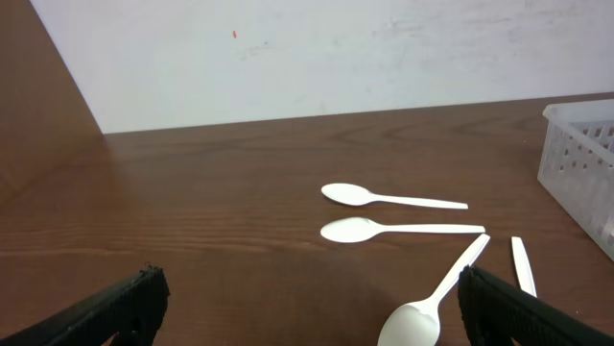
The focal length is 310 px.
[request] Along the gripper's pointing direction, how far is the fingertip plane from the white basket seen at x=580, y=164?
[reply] 7.6 in
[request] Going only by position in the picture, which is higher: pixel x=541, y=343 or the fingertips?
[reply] the fingertips
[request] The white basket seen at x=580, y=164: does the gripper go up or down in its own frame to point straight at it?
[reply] down
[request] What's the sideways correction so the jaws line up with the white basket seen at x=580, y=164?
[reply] 10.0 in to the right
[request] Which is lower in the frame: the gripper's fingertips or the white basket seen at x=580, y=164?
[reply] the gripper's fingertips
